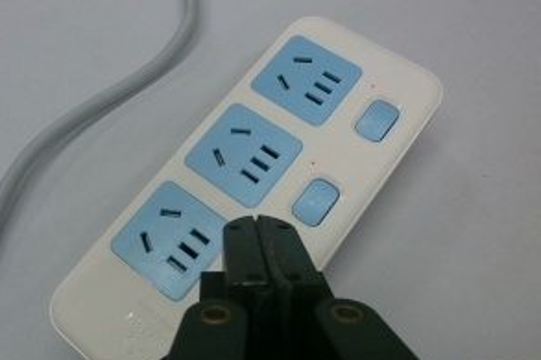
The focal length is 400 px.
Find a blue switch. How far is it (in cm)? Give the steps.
Pixel: (314, 202)
Opposite edges: (301, 221), (328, 184)
Span in pixels = sqrt((328 - 301)^2 + (221 - 184)^2) = 46 px
True span: about 1.7 cm
Distance from the camera = focal length * true span / span in pixels = 400 * 1.7 / 46 = 14.8 cm
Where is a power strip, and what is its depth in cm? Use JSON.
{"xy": [252, 174], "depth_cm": 15.0}
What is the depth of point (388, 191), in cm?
17.5
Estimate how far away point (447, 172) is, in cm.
17.5
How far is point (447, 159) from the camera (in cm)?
17.7
